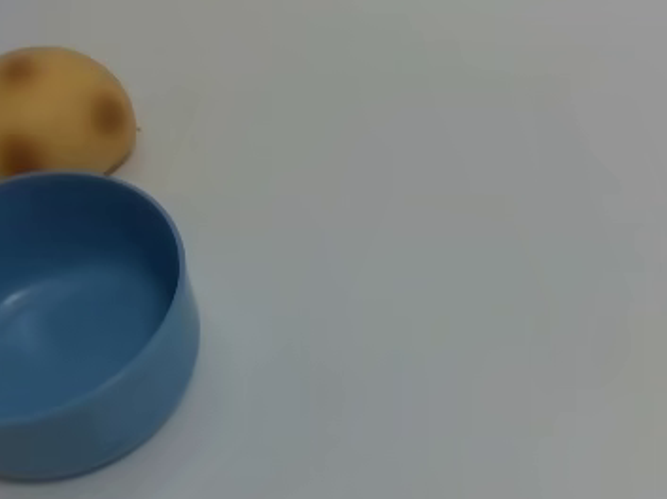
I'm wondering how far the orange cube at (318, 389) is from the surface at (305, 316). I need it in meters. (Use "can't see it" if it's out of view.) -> can't see it
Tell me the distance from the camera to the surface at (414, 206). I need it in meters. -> The camera is separated from the surface at (414, 206) by 0.503 meters.
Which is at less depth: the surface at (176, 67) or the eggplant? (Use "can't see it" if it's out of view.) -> can't see it
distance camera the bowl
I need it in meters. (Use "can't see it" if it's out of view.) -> The bowl appears at a camera distance of 0.463 meters.
